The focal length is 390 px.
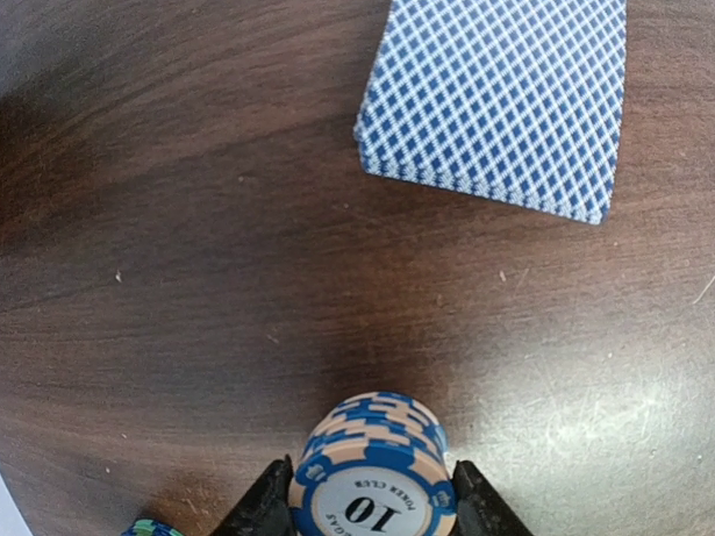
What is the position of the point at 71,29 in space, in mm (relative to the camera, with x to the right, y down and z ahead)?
(-116, -96, 109)

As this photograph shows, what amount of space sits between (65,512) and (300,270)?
18.7 centimetres

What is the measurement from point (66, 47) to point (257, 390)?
0.500 feet

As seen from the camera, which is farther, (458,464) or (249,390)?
(249,390)

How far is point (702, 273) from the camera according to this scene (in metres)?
0.095

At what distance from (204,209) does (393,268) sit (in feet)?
0.192

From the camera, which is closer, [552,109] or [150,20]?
[552,109]

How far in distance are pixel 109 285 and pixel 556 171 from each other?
0.457 feet

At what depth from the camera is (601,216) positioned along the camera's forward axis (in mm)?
82

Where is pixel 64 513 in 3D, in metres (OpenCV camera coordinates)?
(-0.155, 0.126, 0.137)

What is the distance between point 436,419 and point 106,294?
0.117 m

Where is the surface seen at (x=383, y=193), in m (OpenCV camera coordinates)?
(0.007, -0.020, 0.104)

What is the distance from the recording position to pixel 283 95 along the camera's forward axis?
104 millimetres

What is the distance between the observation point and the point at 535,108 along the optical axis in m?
0.081

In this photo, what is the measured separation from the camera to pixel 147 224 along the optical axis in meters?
0.113

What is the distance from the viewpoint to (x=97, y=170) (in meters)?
0.113

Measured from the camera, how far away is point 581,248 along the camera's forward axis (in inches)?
3.92

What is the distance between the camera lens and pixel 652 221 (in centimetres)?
9.6

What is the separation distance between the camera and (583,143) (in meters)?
0.080

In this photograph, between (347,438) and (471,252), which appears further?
(471,252)

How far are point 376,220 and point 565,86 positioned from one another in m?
0.061
